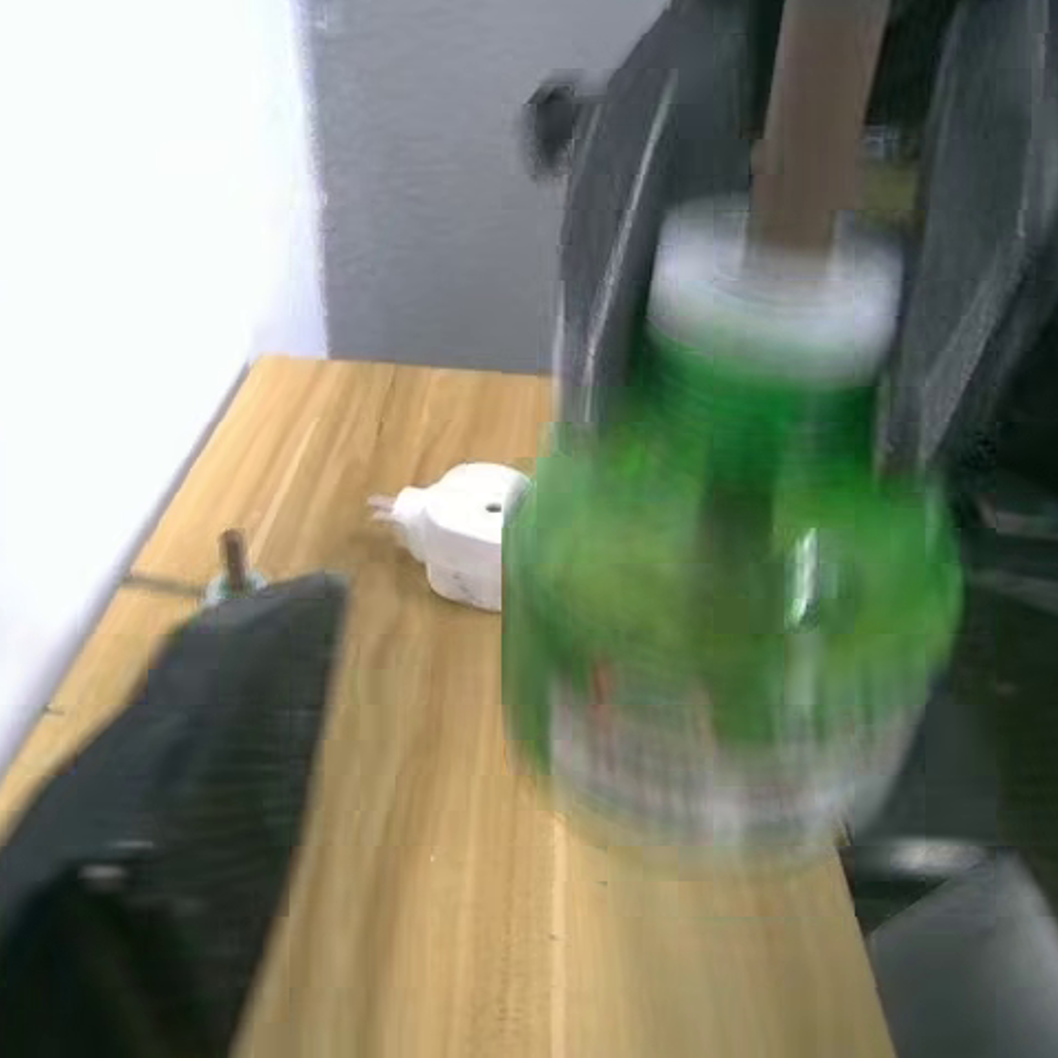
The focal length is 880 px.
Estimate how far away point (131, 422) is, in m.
0.39
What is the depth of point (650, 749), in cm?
9.2
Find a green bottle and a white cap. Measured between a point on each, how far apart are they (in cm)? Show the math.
Green bottle: at (785, 699), depth ≈ 8.9 cm
White cap: at (780, 312), depth ≈ 7.6 cm
Difference in the image plane ≈ 3.6 cm
Depth difference = 8.9 - 7.6 = 1.3 cm
Total distance = √(difference in the image plane² + depth difference²) = √(3.6² + 1.3²) = 3.8 cm
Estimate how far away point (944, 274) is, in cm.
7.6
